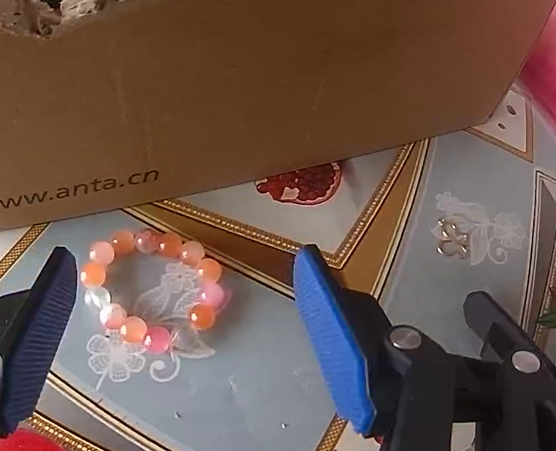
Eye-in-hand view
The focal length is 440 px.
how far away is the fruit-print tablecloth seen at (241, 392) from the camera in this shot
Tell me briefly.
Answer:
Approximately 15.3 cm.
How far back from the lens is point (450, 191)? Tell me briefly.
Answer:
Roughly 21.7 cm from the viewpoint.
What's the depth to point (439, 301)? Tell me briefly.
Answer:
Somewhere near 18.5 cm.
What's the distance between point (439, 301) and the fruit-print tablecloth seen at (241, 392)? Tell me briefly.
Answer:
Just about 9.3 cm.
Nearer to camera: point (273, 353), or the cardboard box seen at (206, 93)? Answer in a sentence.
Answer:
It looks like the cardboard box seen at (206, 93) is nearer.
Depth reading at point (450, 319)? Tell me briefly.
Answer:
18.1 cm.
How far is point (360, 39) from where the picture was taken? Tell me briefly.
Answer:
Approximately 14.3 cm.
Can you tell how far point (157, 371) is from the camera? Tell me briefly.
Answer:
About 15.1 cm from the camera.
